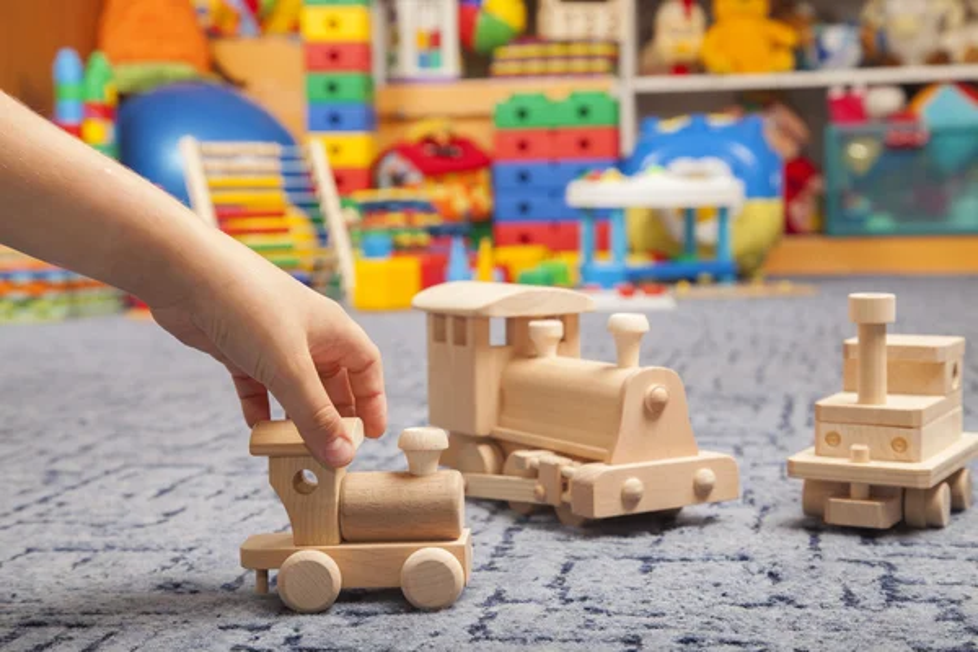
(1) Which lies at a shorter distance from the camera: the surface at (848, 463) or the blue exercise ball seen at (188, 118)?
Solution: The surface at (848, 463)
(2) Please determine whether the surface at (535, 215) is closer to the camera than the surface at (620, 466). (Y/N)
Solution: N
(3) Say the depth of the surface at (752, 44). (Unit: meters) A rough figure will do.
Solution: 5.4 meters
